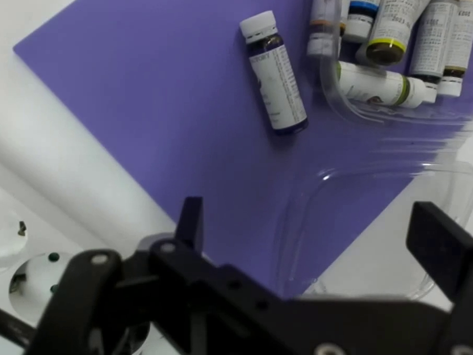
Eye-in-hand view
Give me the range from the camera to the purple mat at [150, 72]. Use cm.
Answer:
23 cm
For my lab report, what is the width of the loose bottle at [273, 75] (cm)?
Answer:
2 cm
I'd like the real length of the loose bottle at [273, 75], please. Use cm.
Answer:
8 cm
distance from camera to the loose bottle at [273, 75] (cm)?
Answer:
24 cm
